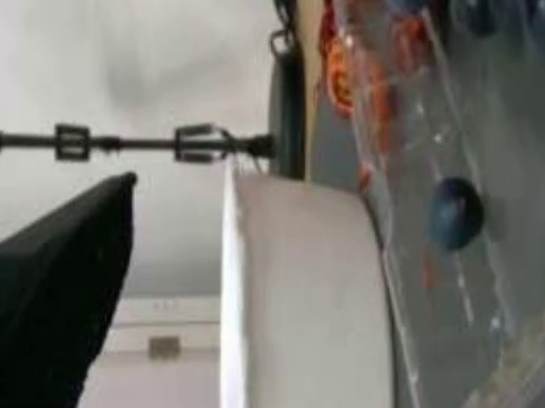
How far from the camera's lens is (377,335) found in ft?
1.279

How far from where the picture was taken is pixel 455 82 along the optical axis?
11.59 inches

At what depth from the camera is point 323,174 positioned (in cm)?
61.7

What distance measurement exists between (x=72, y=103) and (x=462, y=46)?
77.3 cm

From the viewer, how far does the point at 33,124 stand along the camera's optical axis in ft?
3.250

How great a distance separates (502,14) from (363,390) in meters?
0.209

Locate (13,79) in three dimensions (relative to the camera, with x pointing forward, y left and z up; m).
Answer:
(0.941, 0.335, 0.124)

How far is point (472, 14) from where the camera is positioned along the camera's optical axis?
0.226 meters

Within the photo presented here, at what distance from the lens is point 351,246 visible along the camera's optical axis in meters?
0.413

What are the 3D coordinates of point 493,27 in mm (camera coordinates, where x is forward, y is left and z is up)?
(227, -76, 46)

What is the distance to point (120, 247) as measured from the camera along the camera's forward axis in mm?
116

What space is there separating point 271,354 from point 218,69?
626 mm

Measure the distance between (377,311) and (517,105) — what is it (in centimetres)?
17.5

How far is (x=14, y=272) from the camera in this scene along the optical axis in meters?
0.093

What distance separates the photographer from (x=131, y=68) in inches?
37.23

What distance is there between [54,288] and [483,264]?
20.3cm

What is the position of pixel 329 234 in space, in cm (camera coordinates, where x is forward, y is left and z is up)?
(41.3, -3.6, -1.4)
